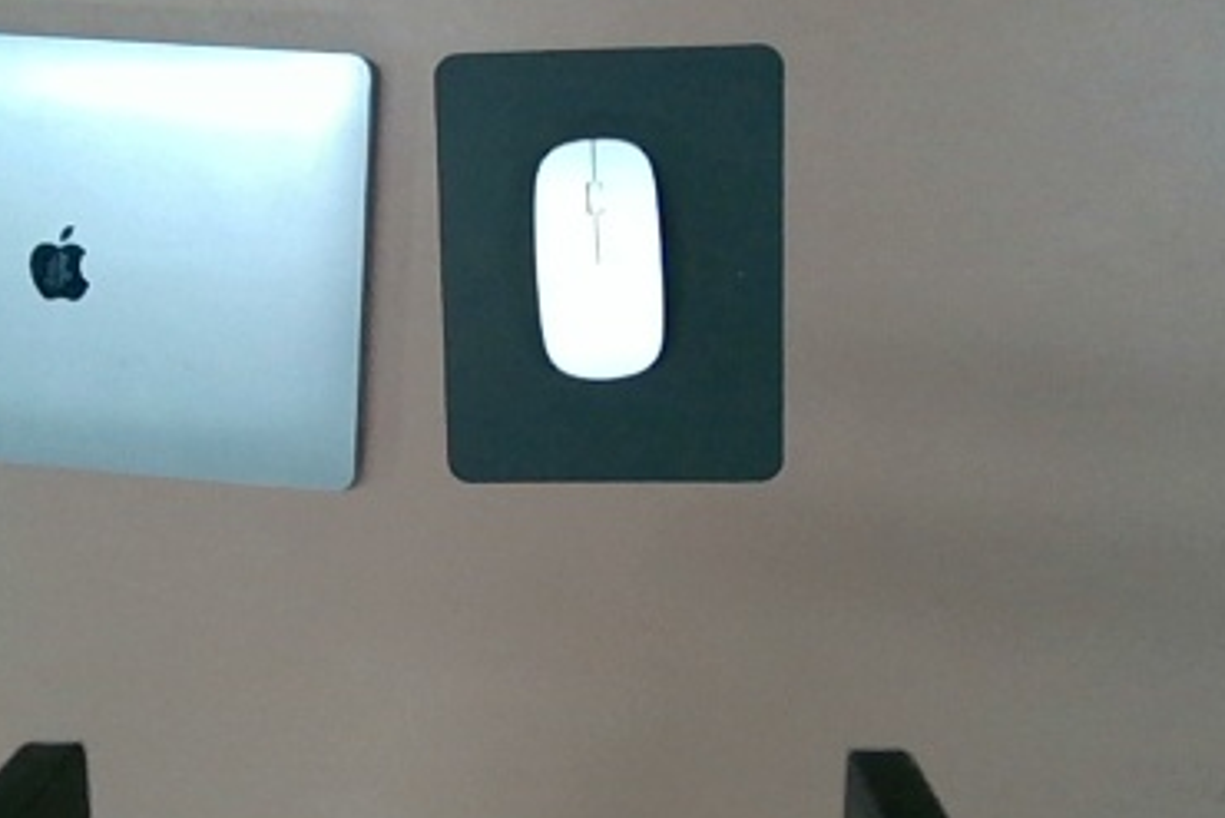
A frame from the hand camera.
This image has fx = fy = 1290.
(1) With the white mouse in the right hand and the laptop in the left, each pinched across its width, which hand has the larger gap between its fingers, right arm or left arm?
A) right arm
B) left arm
Solution: B)
(2) Switching this landscape shot to portrait by rotating it 90 degrees to the right, is the laptop above or below the white mouse?
A) below
B) above
Solution: B)
(3) Reading the picture like a line of English text, which of the white mouse or the laptop would you reach first?
A) the white mouse
B) the laptop
Solution: B)
(4) When sorting by increasing size, is it an error if the white mouse comes later than the laptop?
A) no
B) yes
Solution: B)
